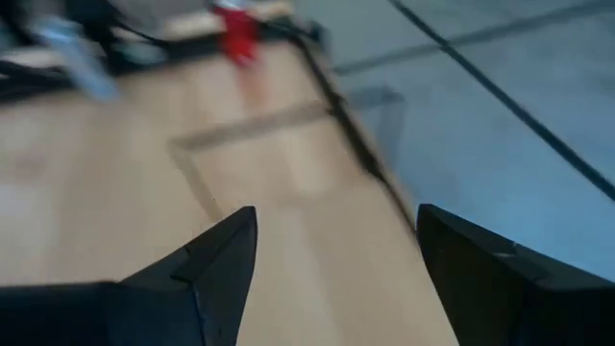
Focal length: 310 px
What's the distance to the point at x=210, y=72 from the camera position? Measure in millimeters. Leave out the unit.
631
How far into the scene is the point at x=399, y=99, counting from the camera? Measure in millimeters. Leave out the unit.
1727
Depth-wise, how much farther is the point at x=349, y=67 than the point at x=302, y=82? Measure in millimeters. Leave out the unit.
1352
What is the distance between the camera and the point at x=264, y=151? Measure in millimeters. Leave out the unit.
489
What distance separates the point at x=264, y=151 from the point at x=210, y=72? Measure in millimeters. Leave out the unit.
256
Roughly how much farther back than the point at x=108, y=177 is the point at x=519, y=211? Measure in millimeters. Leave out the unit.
784
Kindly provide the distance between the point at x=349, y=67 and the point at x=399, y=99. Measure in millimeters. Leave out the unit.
411
